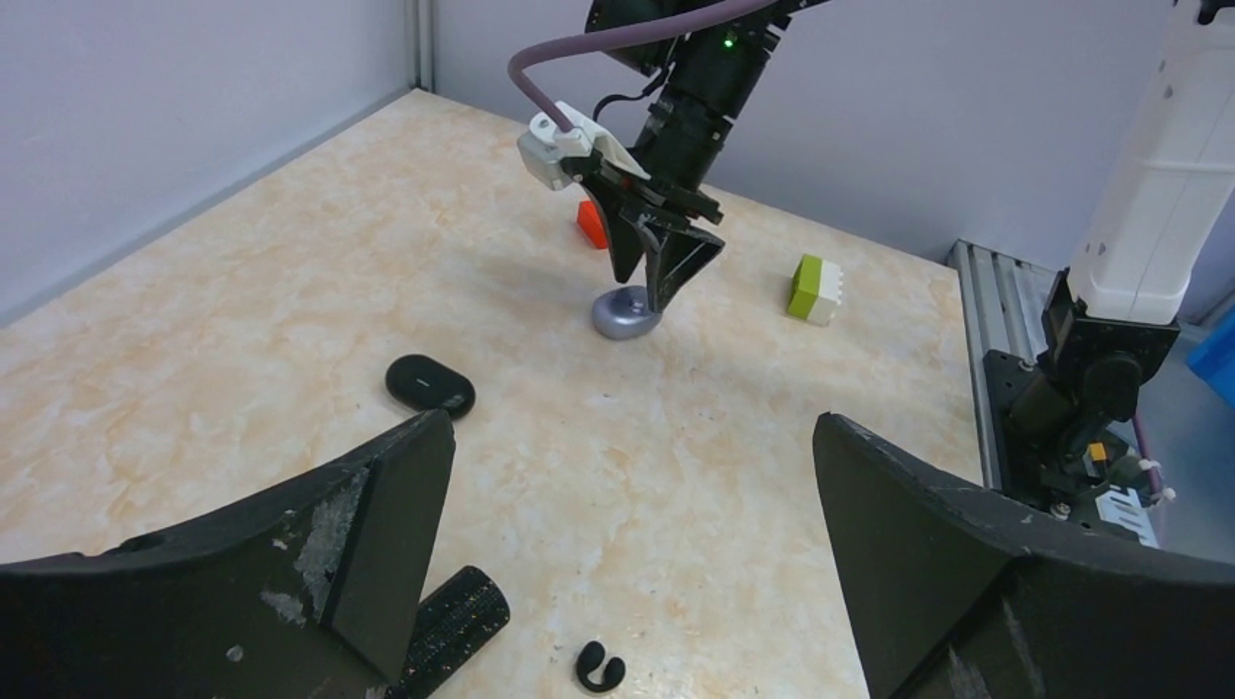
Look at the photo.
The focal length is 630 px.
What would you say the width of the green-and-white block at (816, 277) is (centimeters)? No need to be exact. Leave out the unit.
5
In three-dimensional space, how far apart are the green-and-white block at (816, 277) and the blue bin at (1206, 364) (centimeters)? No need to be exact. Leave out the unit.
43
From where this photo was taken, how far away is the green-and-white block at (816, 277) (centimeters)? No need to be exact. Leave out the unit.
60
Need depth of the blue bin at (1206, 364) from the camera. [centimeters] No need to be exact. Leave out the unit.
64
